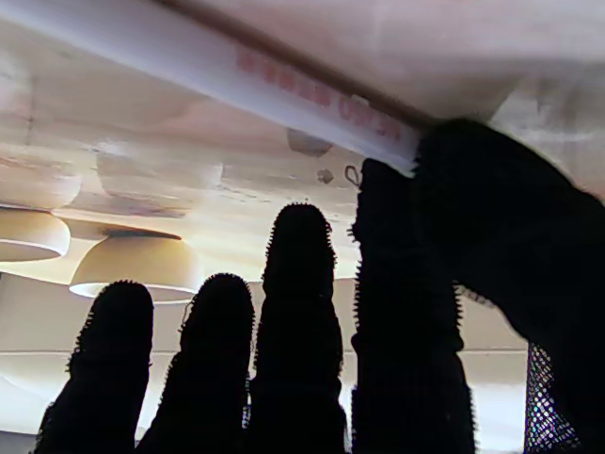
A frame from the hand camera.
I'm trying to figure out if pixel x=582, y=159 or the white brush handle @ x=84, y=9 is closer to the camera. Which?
The nearer one is the white brush handle @ x=84, y=9.
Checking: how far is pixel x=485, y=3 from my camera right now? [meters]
Close to 0.051 m.
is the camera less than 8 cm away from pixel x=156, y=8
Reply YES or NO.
YES
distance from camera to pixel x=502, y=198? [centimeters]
Its depth is about 7.1 cm.
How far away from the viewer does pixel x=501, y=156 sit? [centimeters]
Estimated at 7.8 cm.
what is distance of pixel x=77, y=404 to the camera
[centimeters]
Somewhere near 12.2 cm.
